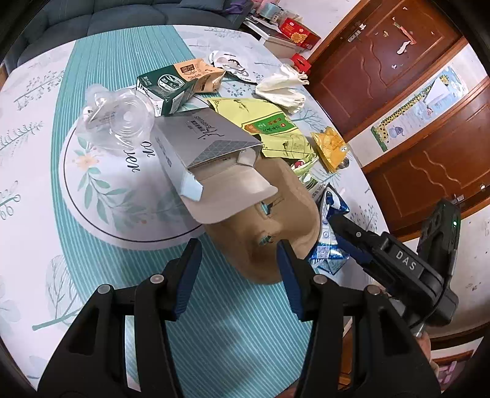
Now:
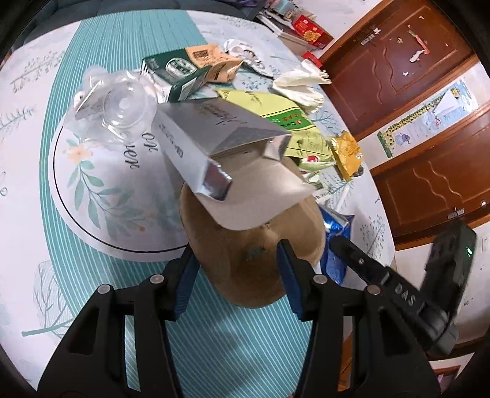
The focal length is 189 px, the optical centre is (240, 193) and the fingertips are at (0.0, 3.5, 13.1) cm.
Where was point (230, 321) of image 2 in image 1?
[230, 313]
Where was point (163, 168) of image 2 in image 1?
[160, 170]
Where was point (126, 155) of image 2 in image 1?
[128, 161]
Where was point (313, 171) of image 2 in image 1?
[304, 172]
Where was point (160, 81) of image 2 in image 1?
[153, 96]
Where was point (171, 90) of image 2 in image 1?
[164, 104]
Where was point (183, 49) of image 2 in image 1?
[171, 65]
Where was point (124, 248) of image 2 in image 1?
[129, 239]
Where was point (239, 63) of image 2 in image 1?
[222, 74]
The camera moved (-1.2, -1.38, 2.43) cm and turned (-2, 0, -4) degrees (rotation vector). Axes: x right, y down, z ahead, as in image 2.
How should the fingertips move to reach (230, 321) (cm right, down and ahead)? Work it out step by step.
Match in image 1: (230, 313)
Lens distortion: too large to triangulate
Depth by eye ≈ 14.0 cm
Right of the camera ≈ -0.9 cm
Down from the camera ≈ 11.5 cm
From the fingertips = (right, down, depth) - fingertips = (-0.9, 11.5, 14.0) - (0.0, 3.5, 13.1) = (-0.9, 8.0, 0.9) cm
Would the fingertips close on that exact spot? no
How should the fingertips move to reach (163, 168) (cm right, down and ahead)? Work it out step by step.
Match in image 1: (160, 170)
Lens distortion: too large to triangulate
Depth by eye ≈ 15.9 cm
Right of the camera ≈ -7.0 cm
Down from the camera ≈ -2.3 cm
From the fingertips = (right, down, depth) - fingertips = (-7.0, -2.3, 15.9) - (0.0, 3.5, 13.1) = (-7.0, -5.8, 2.8) cm
Would the fingertips close on that exact spot? no
